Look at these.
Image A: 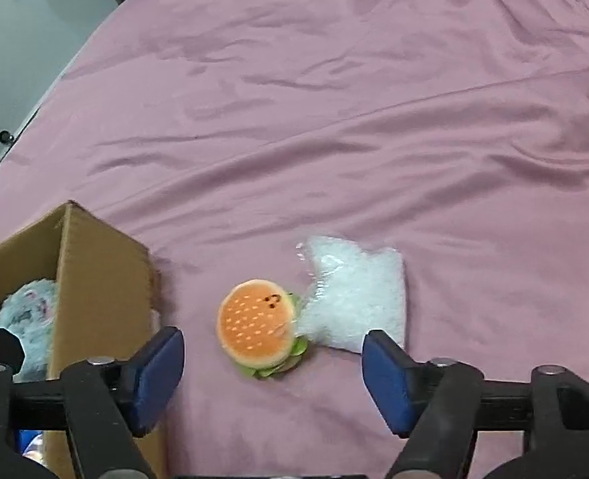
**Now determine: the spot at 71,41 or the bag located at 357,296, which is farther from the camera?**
The spot at 71,41.

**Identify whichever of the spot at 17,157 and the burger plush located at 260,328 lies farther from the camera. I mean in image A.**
The spot at 17,157.

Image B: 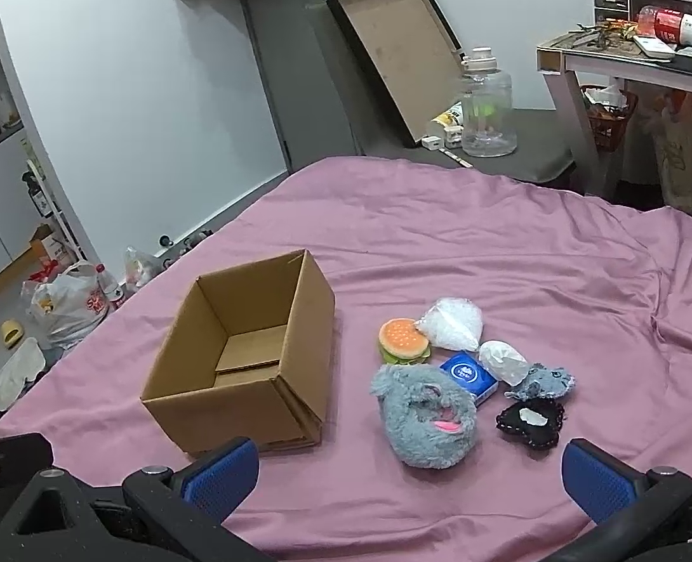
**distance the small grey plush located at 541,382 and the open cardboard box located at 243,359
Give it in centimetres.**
34.2 centimetres.

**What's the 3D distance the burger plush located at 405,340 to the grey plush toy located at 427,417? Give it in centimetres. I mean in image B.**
11.5 centimetres.

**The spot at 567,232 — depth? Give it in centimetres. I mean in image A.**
27.2 centimetres.

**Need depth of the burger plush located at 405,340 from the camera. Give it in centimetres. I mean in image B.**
47.3 centimetres.

